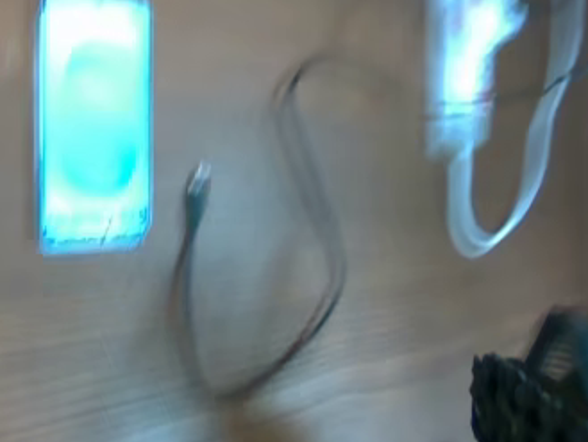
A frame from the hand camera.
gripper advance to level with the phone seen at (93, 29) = 28 centimetres
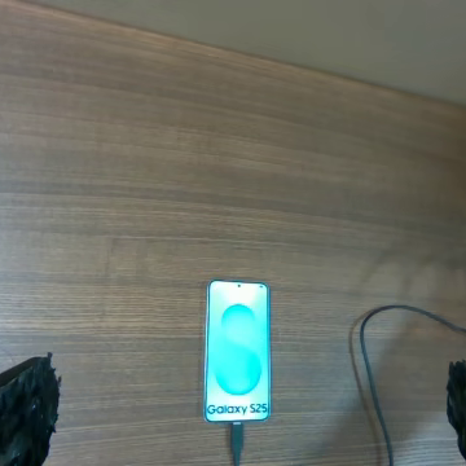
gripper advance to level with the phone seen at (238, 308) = 31 centimetres
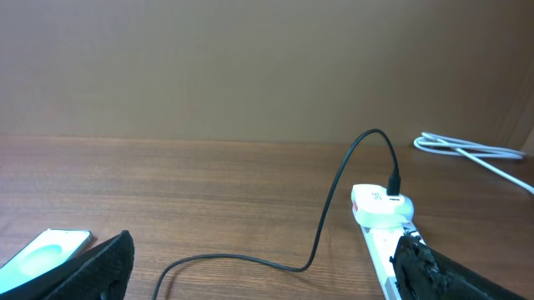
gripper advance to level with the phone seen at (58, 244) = 18 centimetres
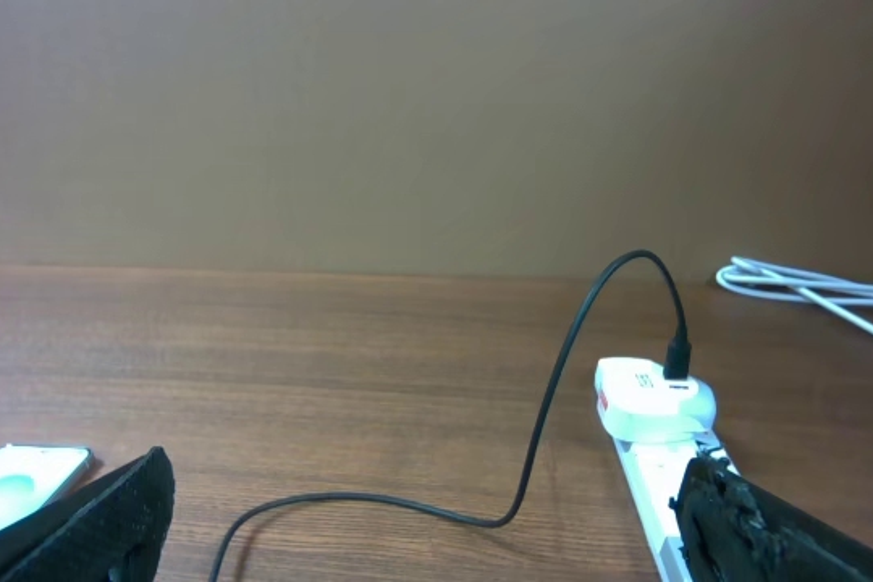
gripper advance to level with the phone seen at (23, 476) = 18 centimetres
